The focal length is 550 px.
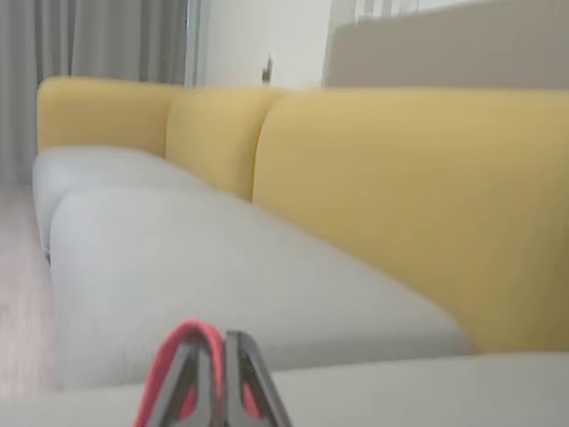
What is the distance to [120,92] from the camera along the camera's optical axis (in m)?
2.771

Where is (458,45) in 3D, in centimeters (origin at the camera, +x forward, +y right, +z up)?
(144.5, 40.7, 38.9)

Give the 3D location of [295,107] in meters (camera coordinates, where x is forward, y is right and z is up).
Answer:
(1.596, 0.026, 0.285)

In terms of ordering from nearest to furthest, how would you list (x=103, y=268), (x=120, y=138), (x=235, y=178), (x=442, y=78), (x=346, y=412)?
(x=346, y=412) < (x=103, y=268) < (x=442, y=78) < (x=235, y=178) < (x=120, y=138)

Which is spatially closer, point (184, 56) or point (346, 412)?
point (346, 412)

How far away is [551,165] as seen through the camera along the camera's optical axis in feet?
2.699

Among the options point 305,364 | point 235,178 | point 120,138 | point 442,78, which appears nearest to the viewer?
point 305,364

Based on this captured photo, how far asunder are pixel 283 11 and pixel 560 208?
1.794m

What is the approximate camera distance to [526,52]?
4.117ft

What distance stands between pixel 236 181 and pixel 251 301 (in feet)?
3.720

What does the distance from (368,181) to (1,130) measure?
9.577ft

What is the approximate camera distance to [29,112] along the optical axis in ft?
11.207

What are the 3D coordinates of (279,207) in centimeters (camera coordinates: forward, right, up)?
(161.3, -1.5, 1.3)

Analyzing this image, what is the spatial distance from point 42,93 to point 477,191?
7.803 ft

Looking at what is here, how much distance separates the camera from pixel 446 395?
507 millimetres

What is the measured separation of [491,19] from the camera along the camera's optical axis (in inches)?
53.17

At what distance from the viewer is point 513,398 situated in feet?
1.720

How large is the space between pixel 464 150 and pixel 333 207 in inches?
16.36

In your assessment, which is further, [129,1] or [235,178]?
[129,1]

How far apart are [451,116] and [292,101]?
2.215 ft

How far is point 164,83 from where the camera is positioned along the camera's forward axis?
372.2 cm

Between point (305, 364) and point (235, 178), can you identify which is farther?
point (235, 178)

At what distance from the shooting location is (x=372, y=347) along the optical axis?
2.449 feet
